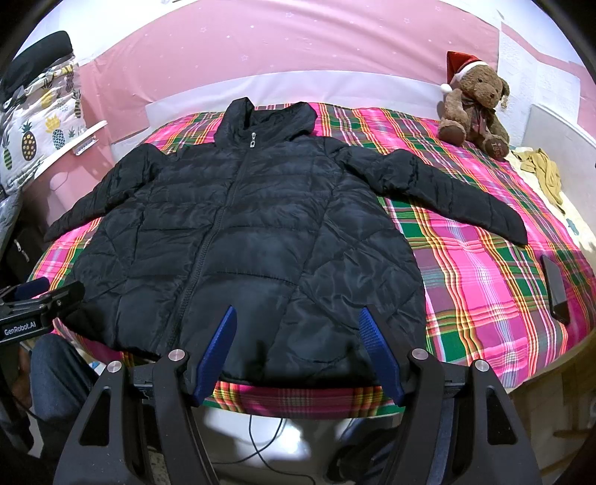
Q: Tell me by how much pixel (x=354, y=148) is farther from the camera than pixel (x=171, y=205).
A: 115 mm.
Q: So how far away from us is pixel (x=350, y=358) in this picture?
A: 172 mm.
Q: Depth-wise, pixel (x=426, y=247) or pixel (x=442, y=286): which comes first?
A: Pixel (x=442, y=286).
